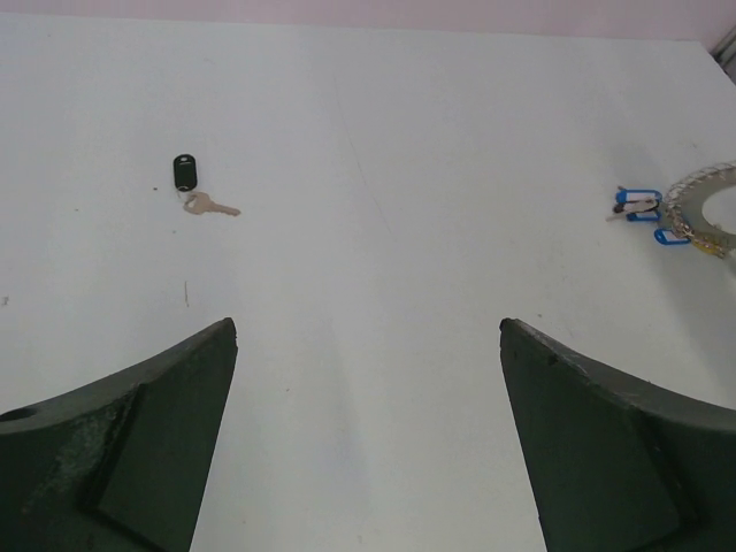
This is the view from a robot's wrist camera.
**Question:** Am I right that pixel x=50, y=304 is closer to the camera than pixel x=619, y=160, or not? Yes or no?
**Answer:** Yes.

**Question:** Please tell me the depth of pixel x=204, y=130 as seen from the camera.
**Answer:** About 18.9 in.

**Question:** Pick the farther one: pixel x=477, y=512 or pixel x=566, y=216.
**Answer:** Pixel x=566, y=216.

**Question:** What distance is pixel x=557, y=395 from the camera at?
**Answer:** About 4.2 in.

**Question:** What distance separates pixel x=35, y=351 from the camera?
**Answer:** About 13.4 in.

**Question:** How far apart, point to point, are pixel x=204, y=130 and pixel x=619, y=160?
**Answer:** About 20.6 in.

